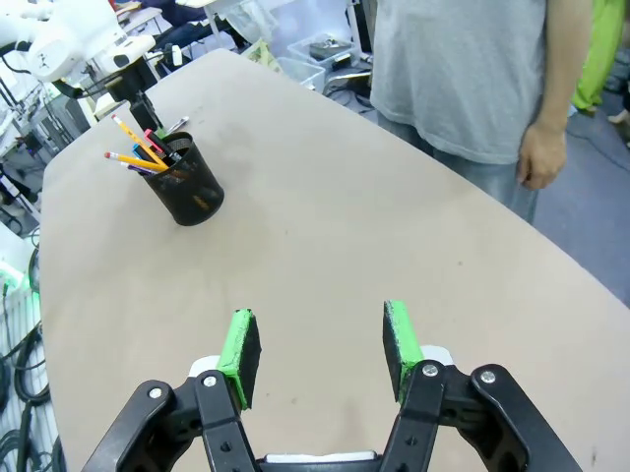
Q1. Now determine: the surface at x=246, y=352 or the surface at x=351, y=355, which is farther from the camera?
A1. the surface at x=351, y=355

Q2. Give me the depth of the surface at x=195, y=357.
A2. about 0.342m

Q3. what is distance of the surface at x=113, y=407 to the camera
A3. about 0.325m

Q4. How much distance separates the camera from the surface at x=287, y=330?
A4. about 0.339m

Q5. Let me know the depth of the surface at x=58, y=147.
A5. about 1.975m

